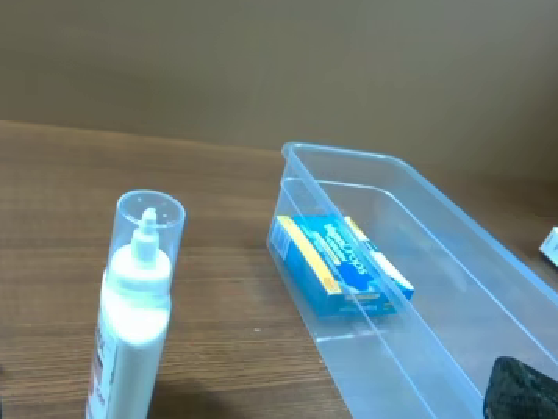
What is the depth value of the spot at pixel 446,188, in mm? Measured from the camera, the spot at pixel 446,188 is 757 mm away.
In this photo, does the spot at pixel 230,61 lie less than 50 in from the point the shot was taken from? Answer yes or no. Yes.
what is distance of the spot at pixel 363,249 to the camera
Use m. In this image, the depth of the spot at pixel 363,249 is roughly 0.31 m.
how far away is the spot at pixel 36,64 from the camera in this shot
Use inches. The spot at pixel 36,64 has a depth from the camera of 21 in.
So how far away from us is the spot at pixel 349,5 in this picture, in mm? From the lens, the spot at pixel 349,5 is about 611 mm away.
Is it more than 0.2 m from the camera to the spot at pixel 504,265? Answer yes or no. Yes.
